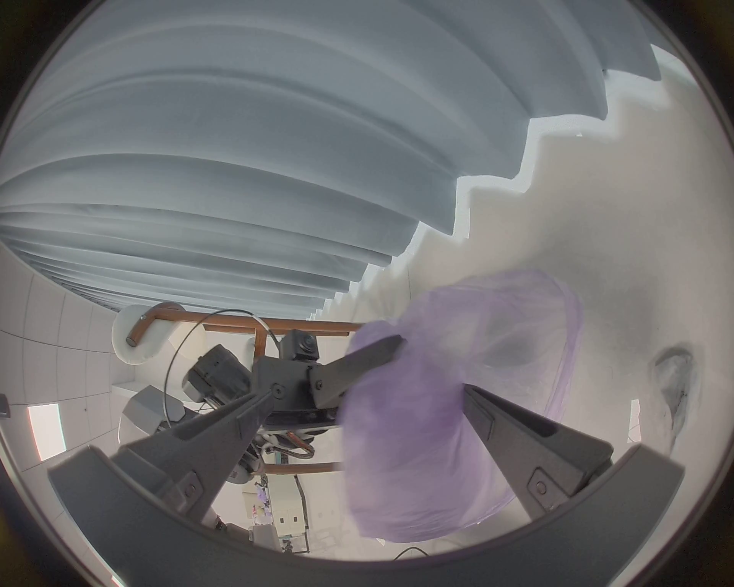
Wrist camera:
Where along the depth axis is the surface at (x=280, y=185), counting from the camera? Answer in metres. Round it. 0.37 metres
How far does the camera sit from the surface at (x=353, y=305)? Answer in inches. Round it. 35 inches
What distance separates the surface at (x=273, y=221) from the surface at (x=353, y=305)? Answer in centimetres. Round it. 55 centimetres
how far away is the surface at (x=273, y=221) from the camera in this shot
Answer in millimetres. 418 millimetres
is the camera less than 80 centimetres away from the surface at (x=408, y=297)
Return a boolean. True
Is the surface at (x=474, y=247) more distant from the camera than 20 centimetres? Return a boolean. True
